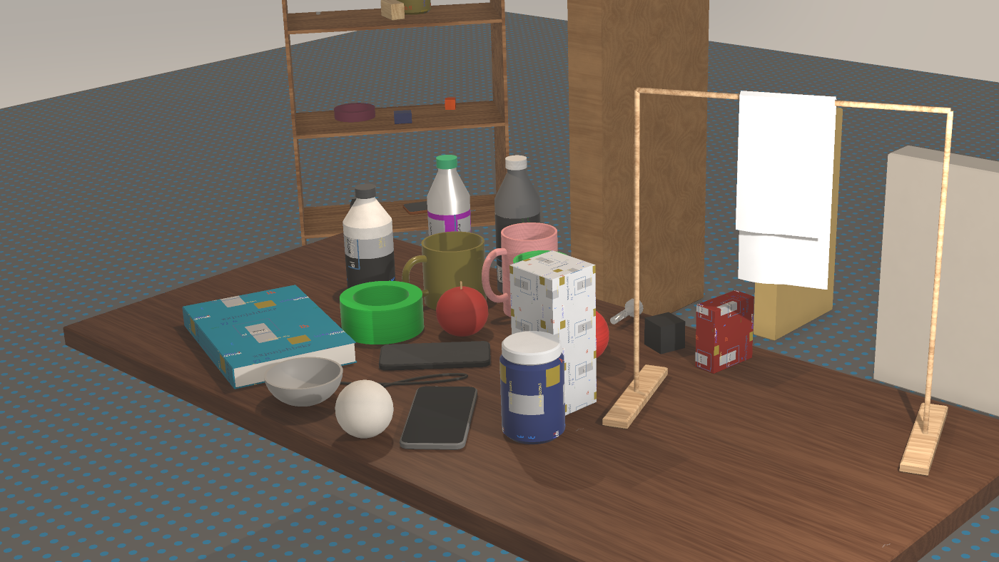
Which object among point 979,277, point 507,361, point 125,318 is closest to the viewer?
point 507,361

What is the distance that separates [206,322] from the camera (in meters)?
1.980

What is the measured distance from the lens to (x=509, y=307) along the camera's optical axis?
2.035 metres

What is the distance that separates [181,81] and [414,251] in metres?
4.568

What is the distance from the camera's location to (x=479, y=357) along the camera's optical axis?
1.892 m

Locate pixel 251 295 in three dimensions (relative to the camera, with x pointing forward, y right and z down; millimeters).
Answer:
(2067, -346, 20)

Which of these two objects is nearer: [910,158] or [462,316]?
[462,316]

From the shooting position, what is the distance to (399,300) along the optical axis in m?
2.034

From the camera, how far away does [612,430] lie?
1.706 m

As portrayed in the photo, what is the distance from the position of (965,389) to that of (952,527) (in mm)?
1858

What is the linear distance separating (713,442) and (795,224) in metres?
0.263

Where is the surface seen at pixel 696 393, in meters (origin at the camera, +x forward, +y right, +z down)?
(1.792, 0.238, 0.136)

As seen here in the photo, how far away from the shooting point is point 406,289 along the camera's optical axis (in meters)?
2.017

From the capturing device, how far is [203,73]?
674.3 cm

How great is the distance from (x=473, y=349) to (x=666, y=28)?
1.860 metres

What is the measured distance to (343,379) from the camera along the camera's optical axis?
1863 mm

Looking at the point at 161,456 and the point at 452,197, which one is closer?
the point at 452,197
